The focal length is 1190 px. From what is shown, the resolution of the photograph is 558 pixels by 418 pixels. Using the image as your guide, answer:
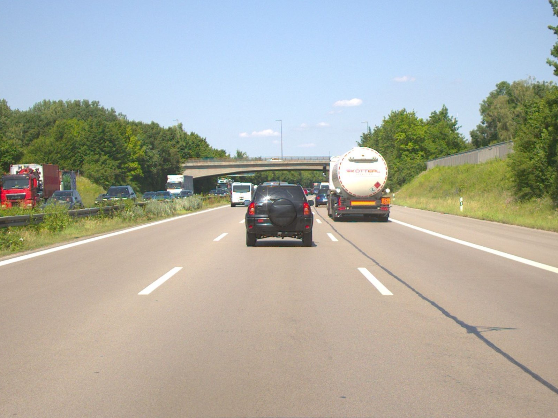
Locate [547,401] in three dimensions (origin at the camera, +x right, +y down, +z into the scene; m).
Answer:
(1.94, 1.38, 8.62)

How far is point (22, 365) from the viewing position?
10.2 metres

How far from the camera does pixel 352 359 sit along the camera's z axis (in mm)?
10607

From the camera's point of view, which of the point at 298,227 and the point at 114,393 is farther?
the point at 298,227

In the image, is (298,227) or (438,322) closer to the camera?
(438,322)

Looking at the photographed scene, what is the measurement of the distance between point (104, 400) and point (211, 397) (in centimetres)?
78

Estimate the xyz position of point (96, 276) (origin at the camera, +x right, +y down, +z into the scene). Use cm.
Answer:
(-313, 114, 2046)

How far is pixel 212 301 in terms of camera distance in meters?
16.1

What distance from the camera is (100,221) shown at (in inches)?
1711

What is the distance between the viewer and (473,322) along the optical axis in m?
13.7

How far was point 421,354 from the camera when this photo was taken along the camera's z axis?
11.0 meters

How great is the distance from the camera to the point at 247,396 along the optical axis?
28.5 feet

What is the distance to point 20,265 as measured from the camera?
23347 millimetres

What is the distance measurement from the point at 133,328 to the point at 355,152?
132ft

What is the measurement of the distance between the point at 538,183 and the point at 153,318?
55.8 meters

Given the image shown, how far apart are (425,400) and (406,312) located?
20.4ft

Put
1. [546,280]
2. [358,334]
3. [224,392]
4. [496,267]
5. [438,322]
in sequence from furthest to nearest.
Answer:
[496,267] > [546,280] > [438,322] > [358,334] > [224,392]

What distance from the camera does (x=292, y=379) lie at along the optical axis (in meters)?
9.46

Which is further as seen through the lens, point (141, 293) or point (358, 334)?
point (141, 293)

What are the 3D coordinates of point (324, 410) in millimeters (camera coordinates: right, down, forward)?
(308, 1374, 8178)

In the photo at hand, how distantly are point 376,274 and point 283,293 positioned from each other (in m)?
4.06

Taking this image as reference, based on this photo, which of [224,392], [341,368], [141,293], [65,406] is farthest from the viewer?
[141,293]

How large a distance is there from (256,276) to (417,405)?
1207 cm
